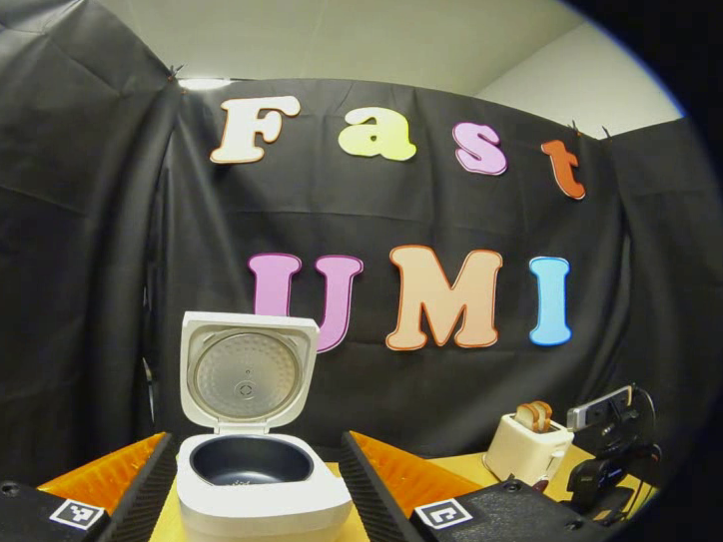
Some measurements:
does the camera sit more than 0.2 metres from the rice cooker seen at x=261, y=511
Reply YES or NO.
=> YES.
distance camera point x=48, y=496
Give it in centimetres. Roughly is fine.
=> I'd estimate 3 centimetres.
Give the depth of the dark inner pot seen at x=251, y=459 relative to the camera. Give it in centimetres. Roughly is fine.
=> Its depth is about 50 centimetres.
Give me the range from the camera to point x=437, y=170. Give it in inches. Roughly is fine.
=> It's about 35 inches away.
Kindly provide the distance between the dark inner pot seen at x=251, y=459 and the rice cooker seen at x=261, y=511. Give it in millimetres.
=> Around 277 millimetres.
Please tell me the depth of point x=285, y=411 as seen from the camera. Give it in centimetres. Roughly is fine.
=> The camera is 52 centimetres from point x=285, y=411.
